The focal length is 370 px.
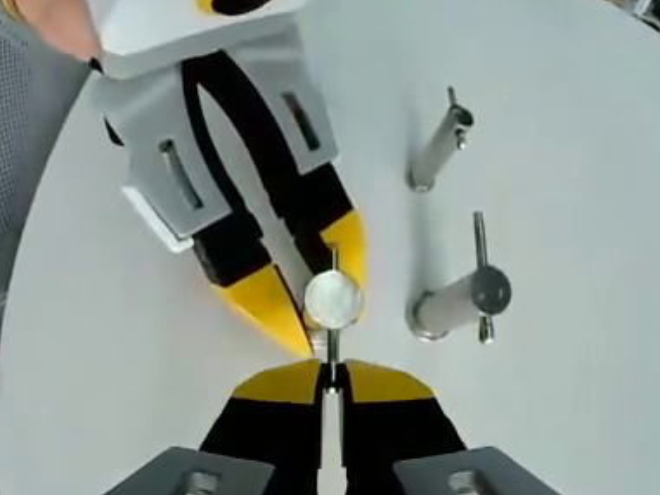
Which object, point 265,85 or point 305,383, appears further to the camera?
point 265,85

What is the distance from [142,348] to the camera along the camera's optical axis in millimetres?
161

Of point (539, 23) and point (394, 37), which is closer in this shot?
point (394, 37)

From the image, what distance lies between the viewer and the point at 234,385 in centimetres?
16.3

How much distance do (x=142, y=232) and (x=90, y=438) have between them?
0.388 feet

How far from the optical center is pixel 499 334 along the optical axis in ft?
0.612

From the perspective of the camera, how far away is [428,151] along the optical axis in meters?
0.181

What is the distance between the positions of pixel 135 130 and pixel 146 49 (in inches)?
1.18

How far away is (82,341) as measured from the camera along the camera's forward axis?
0.156 m

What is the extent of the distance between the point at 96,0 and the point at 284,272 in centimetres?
14.6

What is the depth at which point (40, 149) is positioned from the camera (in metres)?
0.210

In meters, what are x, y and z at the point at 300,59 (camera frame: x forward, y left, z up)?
(0.135, 0.012, 0.076)

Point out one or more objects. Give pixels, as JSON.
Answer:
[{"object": "cotter", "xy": [330, 353]}]

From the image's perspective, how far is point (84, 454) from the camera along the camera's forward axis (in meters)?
0.137

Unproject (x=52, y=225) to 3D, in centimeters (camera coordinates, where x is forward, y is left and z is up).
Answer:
(17.2, 16.3, 0.7)

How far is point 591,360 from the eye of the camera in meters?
0.187

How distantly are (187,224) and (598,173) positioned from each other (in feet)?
0.975

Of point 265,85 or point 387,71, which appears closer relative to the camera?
point 265,85
